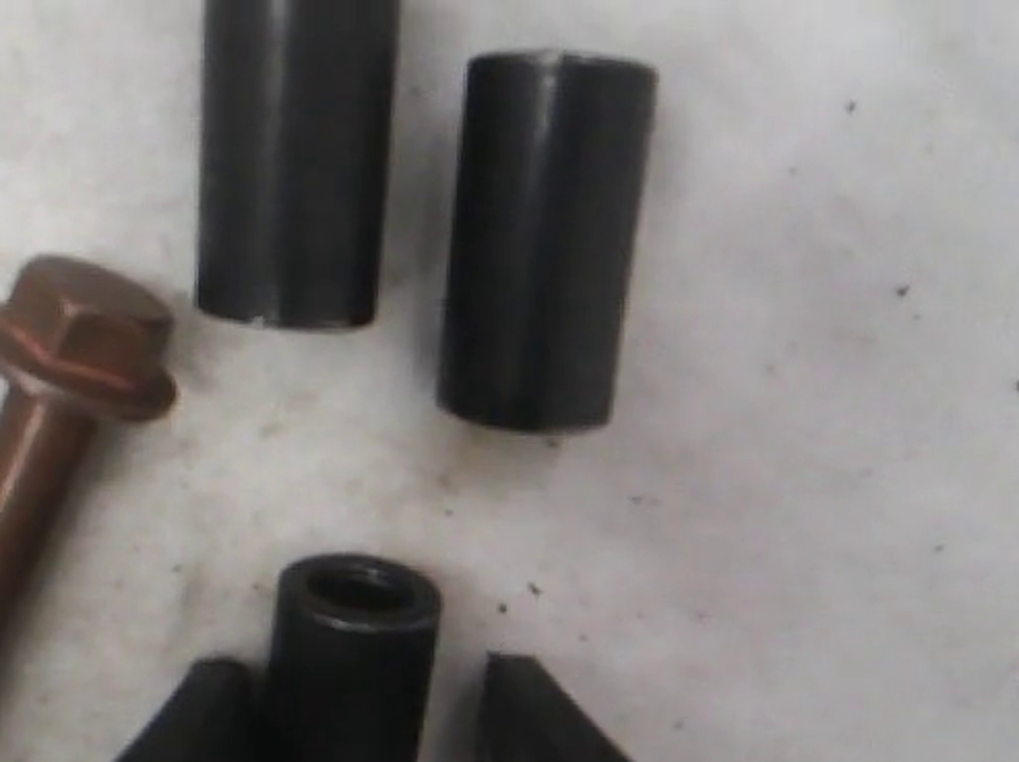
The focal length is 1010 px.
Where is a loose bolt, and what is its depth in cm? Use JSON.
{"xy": [17, 558], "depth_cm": 10.3}
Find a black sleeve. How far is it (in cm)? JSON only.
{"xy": [348, 754], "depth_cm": 10.4}
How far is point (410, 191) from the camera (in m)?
0.105
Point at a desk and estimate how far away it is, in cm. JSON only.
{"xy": [800, 620], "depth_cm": 12.3}
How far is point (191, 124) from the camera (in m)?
0.102
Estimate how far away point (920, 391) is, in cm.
11.6
